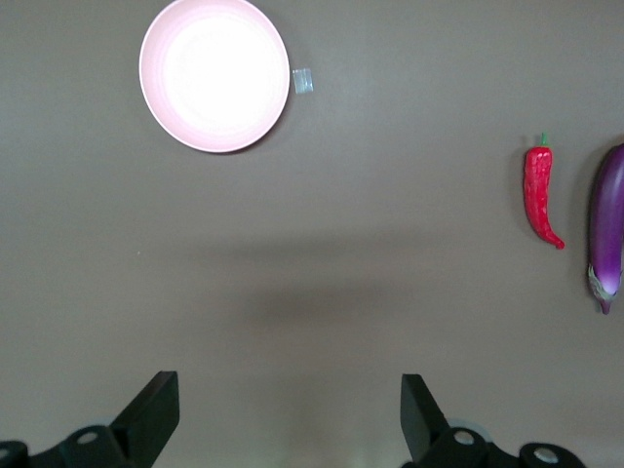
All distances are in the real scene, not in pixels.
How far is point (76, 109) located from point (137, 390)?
44.6cm

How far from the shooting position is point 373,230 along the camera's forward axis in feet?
1.846

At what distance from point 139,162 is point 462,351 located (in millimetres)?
572

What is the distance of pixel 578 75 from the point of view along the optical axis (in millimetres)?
515

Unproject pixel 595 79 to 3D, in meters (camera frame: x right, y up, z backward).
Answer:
(0.386, 0.219, -0.516)

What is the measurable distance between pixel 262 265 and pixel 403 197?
232 mm

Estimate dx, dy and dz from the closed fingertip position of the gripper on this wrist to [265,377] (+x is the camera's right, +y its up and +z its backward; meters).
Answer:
(-0.070, -0.165, -0.450)

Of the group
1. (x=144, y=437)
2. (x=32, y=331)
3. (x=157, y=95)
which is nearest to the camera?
(x=144, y=437)

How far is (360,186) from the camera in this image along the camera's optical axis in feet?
1.802

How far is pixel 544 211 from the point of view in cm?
54.0

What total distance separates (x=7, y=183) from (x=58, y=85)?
0.167 metres

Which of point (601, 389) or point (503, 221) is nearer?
point (503, 221)

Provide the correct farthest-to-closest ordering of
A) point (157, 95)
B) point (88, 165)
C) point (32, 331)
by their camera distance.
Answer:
point (32, 331), point (88, 165), point (157, 95)

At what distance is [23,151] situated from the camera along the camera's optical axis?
21.34 inches

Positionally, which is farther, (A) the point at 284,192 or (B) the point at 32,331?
(B) the point at 32,331

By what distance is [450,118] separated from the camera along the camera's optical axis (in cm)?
52.8

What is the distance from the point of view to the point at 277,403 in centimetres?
62.4

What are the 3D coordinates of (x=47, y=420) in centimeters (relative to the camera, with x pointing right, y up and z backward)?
(-45.4, -30.9, -63.5)

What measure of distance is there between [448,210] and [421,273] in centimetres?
10.3

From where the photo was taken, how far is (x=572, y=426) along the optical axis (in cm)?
62.9

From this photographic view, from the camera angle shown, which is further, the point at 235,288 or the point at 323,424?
the point at 323,424

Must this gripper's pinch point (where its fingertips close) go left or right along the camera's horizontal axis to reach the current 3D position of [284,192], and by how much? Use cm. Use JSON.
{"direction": "left", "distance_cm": 3.5}

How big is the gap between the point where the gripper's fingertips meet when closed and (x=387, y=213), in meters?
0.421

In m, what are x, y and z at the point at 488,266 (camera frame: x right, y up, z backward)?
(0.265, -0.043, -0.573)

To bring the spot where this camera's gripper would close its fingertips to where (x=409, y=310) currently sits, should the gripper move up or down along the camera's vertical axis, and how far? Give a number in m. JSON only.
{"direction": "down", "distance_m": 0.050}

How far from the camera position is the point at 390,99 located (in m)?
0.524

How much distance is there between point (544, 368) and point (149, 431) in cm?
66.1
